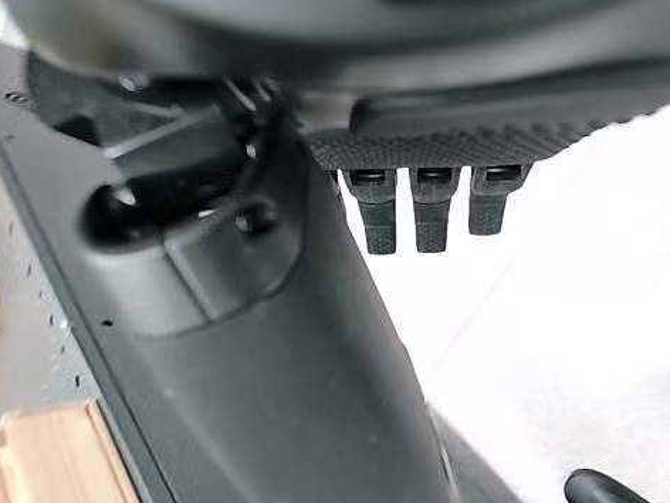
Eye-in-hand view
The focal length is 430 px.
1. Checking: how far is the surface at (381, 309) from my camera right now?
7.1 centimetres
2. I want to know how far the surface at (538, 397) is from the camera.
51.9 centimetres
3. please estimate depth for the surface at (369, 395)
6.4 centimetres
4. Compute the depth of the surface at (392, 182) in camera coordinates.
13.1 centimetres
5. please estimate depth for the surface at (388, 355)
6.7 centimetres
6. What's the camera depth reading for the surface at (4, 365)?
58.0 centimetres
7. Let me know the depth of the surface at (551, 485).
49.9 centimetres
